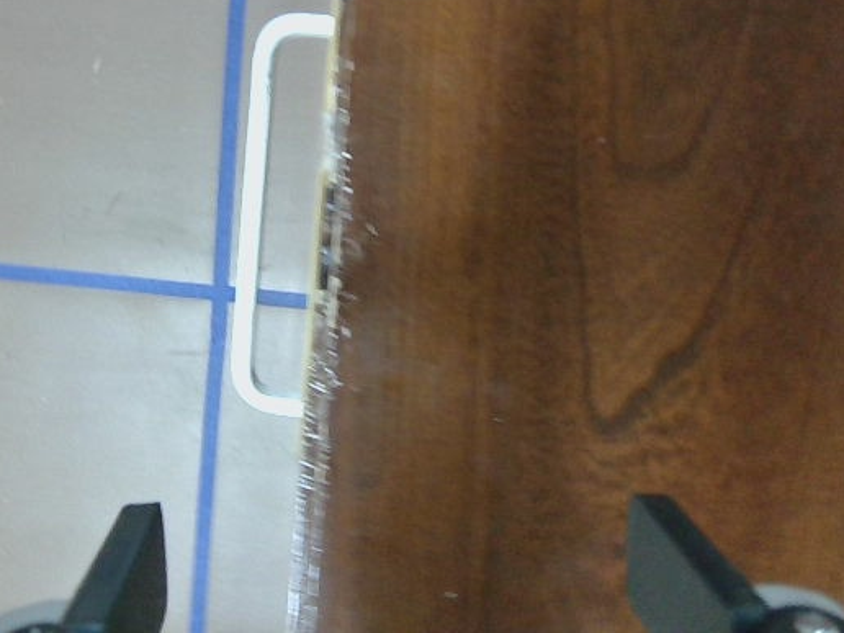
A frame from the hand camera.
Q: Along the approach direction, how far is the white handle past the fingertips?
[A] 18.1 inches
[B] 25.9 inches
[C] 12.6 inches
A: C
Q: Distance and direction, both horizontal and vertical, from the gripper's aim to the white handle?
[A] right: 1.6 inches / down: 6.1 inches
[B] left: 1.6 inches / down: 6.1 inches
[C] left: 1.6 inches / up: 6.1 inches
[D] right: 1.6 inches / up: 6.1 inches
A: C
